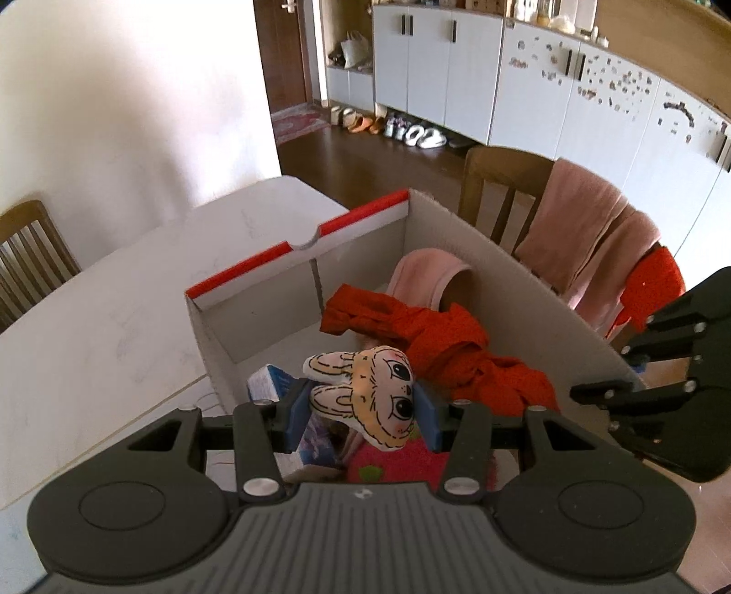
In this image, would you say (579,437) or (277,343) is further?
(277,343)

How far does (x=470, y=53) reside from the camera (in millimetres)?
1458

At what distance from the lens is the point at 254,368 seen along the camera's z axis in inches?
12.08

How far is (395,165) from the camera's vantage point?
2.01 meters

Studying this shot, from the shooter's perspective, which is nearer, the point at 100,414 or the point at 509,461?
the point at 509,461

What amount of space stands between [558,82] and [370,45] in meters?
1.60

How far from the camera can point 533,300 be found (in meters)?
0.22

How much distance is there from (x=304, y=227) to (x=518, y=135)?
1686 mm

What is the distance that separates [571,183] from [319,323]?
46.8cm

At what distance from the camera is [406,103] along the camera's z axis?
2079 millimetres

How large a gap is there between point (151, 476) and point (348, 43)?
2994 mm

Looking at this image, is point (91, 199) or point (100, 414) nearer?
point (100, 414)

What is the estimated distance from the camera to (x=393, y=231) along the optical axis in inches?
12.38

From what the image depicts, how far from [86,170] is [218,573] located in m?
1.22

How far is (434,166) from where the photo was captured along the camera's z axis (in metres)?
1.99

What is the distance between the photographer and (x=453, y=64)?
1.59 meters

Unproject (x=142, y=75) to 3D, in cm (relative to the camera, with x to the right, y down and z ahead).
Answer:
(-68.0, -70.6, 71.0)

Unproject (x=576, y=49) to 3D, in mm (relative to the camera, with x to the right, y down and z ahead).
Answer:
(982, -1173, 999)

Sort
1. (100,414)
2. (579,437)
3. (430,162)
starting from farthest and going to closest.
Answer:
(430,162) > (100,414) > (579,437)

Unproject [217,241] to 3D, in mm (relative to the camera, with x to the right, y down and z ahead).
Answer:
(-196, -85, 426)

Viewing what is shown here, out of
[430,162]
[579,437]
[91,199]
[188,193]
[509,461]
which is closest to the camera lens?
[579,437]

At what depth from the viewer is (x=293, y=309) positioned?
0.31 m

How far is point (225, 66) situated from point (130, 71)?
331 mm
